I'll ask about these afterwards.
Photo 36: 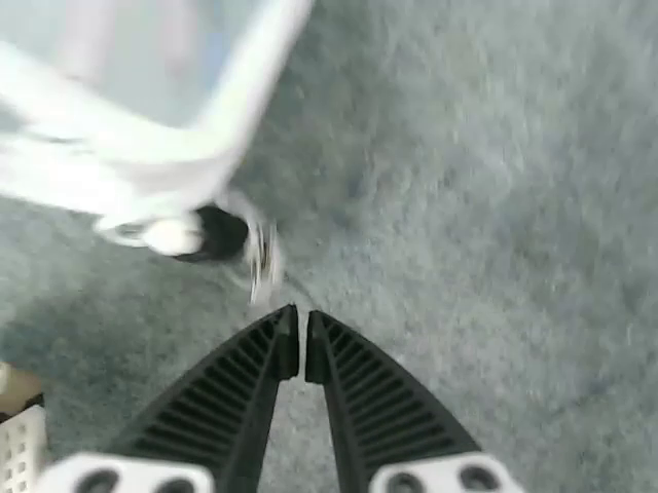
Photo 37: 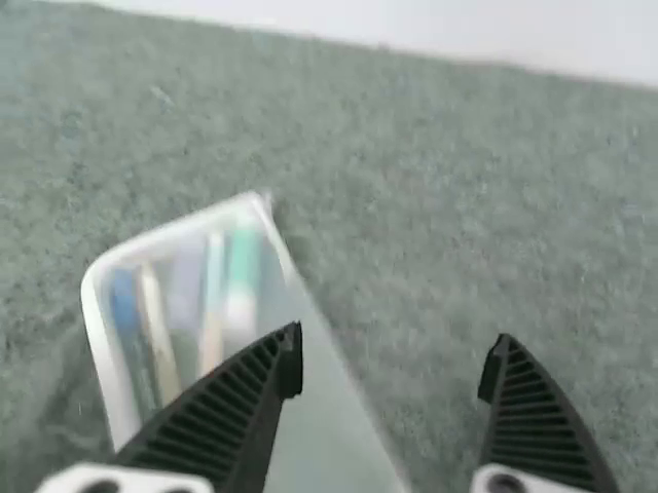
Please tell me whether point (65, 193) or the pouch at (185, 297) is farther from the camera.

Point (65, 193).

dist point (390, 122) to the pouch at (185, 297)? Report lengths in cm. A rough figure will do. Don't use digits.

Twenty-one centimetres.

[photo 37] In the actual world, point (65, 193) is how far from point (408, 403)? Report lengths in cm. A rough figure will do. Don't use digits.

Twenty-eight centimetres.

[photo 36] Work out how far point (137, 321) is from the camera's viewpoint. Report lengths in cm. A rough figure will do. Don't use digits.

Twenty-seven centimetres.

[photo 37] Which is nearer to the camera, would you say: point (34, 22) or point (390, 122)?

Point (390, 122).

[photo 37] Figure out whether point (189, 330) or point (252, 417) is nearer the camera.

Point (252, 417).

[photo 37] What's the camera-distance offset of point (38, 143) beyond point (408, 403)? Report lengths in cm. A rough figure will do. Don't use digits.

Ten centimetres.

